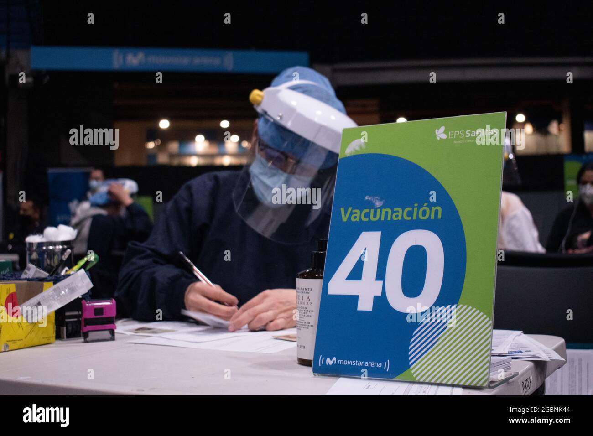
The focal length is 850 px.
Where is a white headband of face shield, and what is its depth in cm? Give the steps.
Location: (304, 114)
Edges: (264, 93), (341, 133)
Size in the image = sqrt((341 - 264)^2 + (133 - 93)^2) = 87 px
Real size ≈ 16.1 cm
Depth = focal length * real size / size in the image = 850 * 16.1 / 87 = 157.3 cm
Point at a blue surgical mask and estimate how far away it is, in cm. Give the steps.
Location: (273, 180)
Edges: (251, 177), (309, 185)
Size in the image = sqrt((309 - 251)^2 + (185 - 177)^2) = 59 px
Real size ≈ 11.8 cm
Depth = focal length * real size / size in the image = 850 * 11.8 / 59 = 170.0 cm
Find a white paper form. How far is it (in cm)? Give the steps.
Location: (229, 341)
Edges: (130, 341), (295, 343)
Size in the image = sqrt((295 - 130)^2 + (343 - 341)^2) = 165 px
Real size ≈ 26.4 cm
Depth = focal length * real size / size in the image = 850 * 26.4 / 165 = 136.0 cm
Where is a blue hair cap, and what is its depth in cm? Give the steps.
Location: (290, 137)
Edges: (298, 157), (306, 67)
Size in the image = sqrt((306 - 298)^2 + (157 - 67)^2) = 90 px
Real size ≈ 17.7 cm
Depth = focal length * real size / size in the image = 850 * 17.7 / 90 = 167.2 cm
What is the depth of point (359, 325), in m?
1.134
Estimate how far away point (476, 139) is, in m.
1.119
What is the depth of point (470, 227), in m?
1.104
